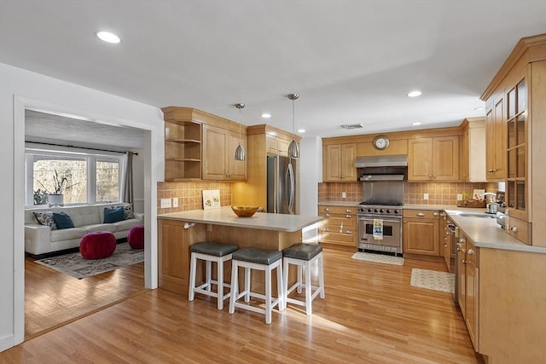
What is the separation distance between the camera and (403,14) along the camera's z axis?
5.21ft

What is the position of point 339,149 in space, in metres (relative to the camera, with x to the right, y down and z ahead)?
(1.38, -0.67, 5.80)

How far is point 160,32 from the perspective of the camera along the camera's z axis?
1774 mm

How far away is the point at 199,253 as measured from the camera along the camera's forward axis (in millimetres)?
3145

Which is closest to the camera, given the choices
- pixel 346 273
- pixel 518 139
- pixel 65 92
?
pixel 518 139

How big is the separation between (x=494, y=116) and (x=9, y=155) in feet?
14.2

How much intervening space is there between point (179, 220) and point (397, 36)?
2835 mm

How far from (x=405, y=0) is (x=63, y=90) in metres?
2.88

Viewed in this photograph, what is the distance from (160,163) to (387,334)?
310cm

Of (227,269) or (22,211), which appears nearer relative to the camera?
(22,211)

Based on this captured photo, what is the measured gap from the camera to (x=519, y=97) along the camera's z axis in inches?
82.9

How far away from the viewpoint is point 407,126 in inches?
188

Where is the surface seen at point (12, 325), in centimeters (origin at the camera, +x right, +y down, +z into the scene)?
(-214, 118, 230)

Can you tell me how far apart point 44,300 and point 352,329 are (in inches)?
133

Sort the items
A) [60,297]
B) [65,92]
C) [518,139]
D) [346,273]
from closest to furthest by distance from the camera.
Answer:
[518,139] → [65,92] → [60,297] → [346,273]

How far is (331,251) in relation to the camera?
5367mm

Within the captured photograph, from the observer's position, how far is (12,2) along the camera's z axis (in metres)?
1.48

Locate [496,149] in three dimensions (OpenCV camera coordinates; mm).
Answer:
(2100, -304, 2629)

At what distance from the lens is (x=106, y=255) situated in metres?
4.91

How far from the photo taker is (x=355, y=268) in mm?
4324

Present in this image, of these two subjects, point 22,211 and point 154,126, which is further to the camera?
point 154,126

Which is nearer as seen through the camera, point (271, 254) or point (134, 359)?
point (134, 359)

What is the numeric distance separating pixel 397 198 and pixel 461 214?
166 cm
